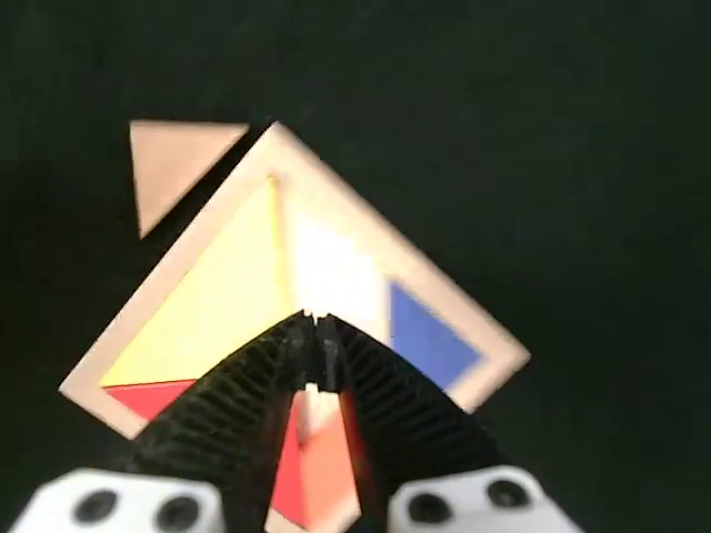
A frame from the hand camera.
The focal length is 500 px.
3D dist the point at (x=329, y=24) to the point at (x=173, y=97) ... 5.5 cm
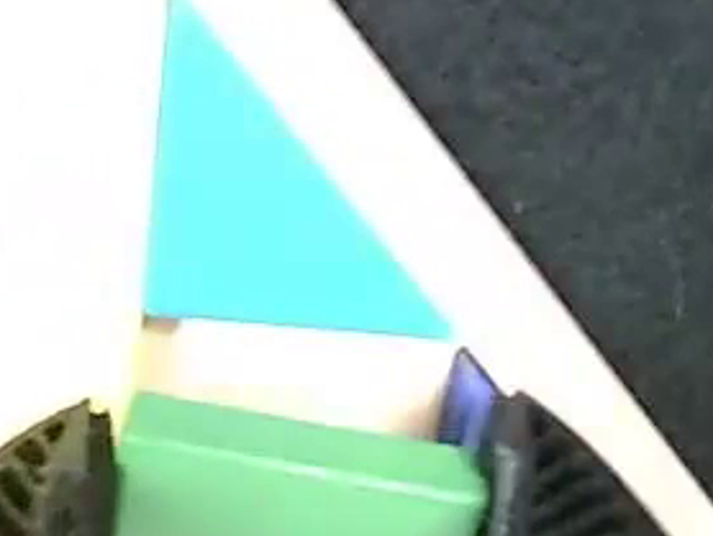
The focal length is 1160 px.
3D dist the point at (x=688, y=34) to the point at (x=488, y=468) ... 5.3 cm
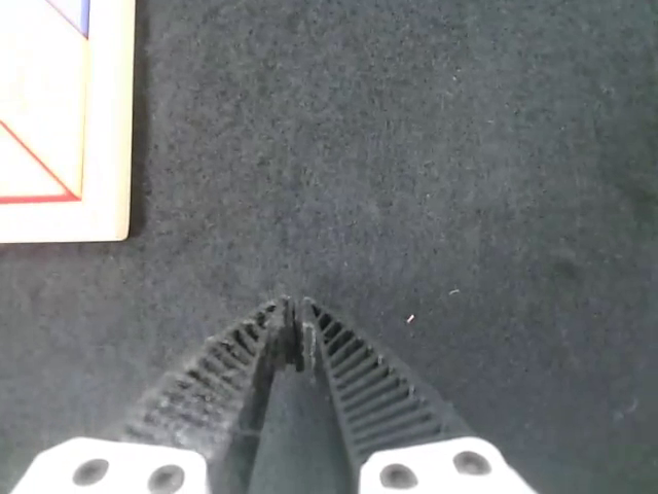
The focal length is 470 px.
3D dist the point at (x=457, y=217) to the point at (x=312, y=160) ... 4.7 cm
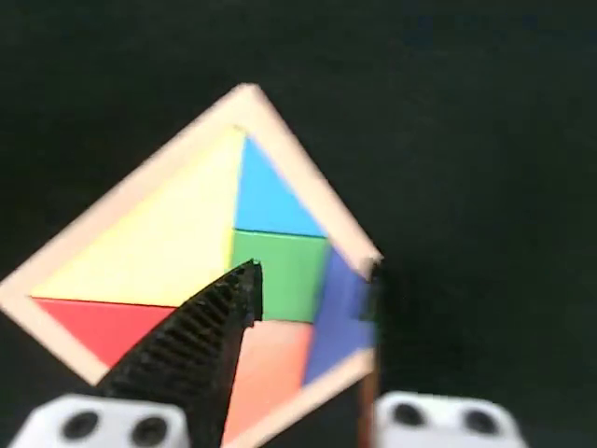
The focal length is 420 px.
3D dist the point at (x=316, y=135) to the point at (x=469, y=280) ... 9.2 cm
